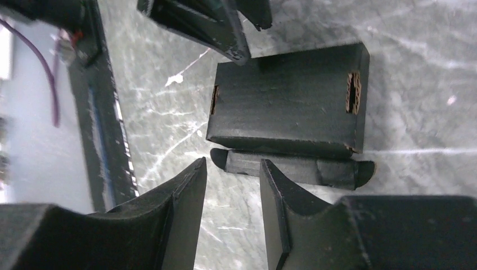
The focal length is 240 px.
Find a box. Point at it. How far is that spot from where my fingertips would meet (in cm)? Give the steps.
Where the fingertips would meet: at (233, 164), depth ≈ 14.9 cm
Box: at (288, 105), depth ≈ 19.4 cm
Forward = object depth - fingertip depth = 19.4 - 14.9 = 4.5 cm
Right of the fingertips ≈ 4.2 cm
Down from the fingertips ≈ -4.1 cm
Total distance = √(forward² + right² + down²) = √(4.5² + 4.2² + (-4.1)²) = 7.4 cm
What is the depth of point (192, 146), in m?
0.289
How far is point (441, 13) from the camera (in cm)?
17.0
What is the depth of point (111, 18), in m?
0.408
